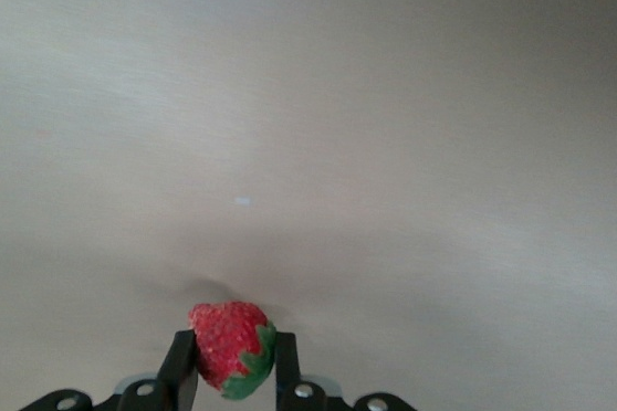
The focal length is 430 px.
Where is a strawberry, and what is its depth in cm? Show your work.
Position in the image: (234, 334)
Opposite edges: (230, 301), (238, 399)
Apparent size = sqrt((238 - 230)**2 + (399 - 301)**2) = 98 px
Actual size ~ 3.2 cm
Distance from the camera = focal length * actual size / apparent size = 430 * 3.2 / 98 = 14.0 cm
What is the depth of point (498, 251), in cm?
17.7
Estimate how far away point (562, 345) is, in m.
0.179
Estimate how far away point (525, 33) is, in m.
0.172
